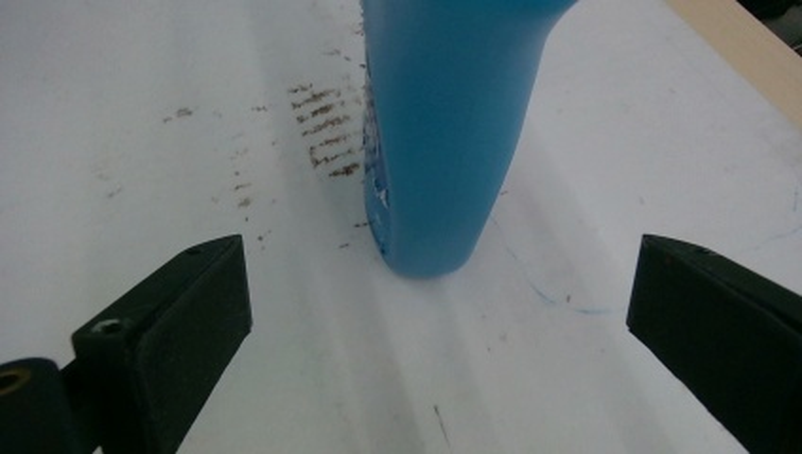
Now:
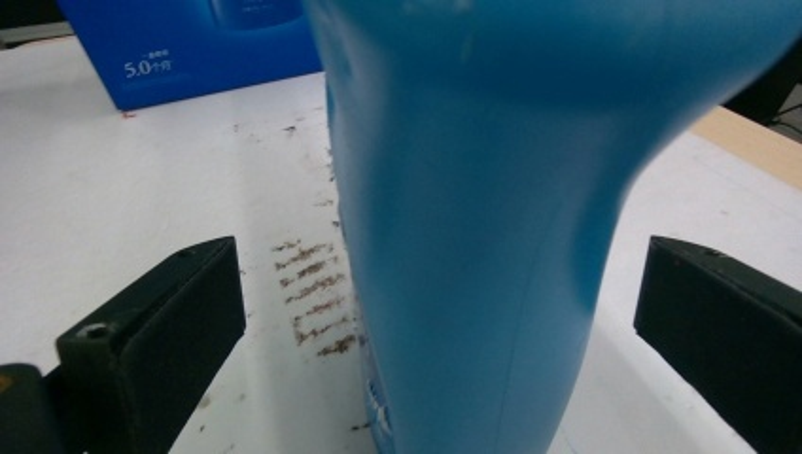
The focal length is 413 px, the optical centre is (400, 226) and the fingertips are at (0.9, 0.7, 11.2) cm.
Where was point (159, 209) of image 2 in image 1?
[181, 46]
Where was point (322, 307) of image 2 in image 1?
[332, 140]
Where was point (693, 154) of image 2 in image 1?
[667, 34]
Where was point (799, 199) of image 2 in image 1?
[737, 84]
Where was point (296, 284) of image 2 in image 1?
[310, 121]
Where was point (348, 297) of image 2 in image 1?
[353, 135]
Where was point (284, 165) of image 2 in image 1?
[294, 11]
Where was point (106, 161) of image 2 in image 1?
out of view
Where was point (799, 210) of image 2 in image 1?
[732, 94]
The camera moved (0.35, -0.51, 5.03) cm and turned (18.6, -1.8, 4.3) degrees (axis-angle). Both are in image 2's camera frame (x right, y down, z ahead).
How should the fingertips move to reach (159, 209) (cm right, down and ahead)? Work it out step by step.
Same point in image 1: (181, 46)
Lens distortion: small
Corrected for the turn = (181, 46) rotated by (-18.6, 1.8, -4.3) degrees = (206, 206)
Disparity in x = 206 − 159 = 47 px
Pixels from centre = 206 − 400 = -194 px
Depth = (focal length × move right − pixels from centre × move ahead) / disparity = (413 × 0.35 − (-194) × 5.03) / 47 = (144.55 − (-975.82)) / 47 = 1120.37 / 47 = 23.8 cm
Right of the camera = (x − centre x) × depth / focal length = (159 − 400) × 23.8 / 413 = -13.9 cm
Down from the camera = (y − centre y) × depth / focal length = (209 − 226) × 23.8 / 413 = -1.0 cm
Offset = (right, down, depth) − fingertips = (-13.9, -1.0, 23.8) − (0.9, 0.7, 11.2) = (-14.8, -1.7, 12.6) cm
Between the fingers? no
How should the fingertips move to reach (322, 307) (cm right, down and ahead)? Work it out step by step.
Same point in image 1: (332, 140)
Lens distortion: small
Corrected for the turn = (332, 140) rotated by (-18.6, 1.8, -4.3) degrees = (345, 280)
Disparity in y = 280 − 307 = -27 px
Pixels from centre = 280 − 226 = 54 px
Depth = (focal length × move down − pixels from centre × move ahead) / disparity = (413 × (-0.51) − 54 × 5.03) / (-27) = (-210.63 − 271.62) / (-27) = -482.25 / (-27) = 17.9 cm
Right of the camera = (x − centre x) × depth / focal length = (322 − 400) × 17.9 / 413 = -3.4 cm
Down from the camera = (y − centre y) × depth / focal length = (307 − 226) × 17.9 / 413 = 3.5 cm
Offset = (right, down, depth) − fingertips = (-3.4, 3.5, 17.9) − (0.9, 0.7, 11.2) = (-4.3, 2.8, 6.7) cm
Between the fingers? no
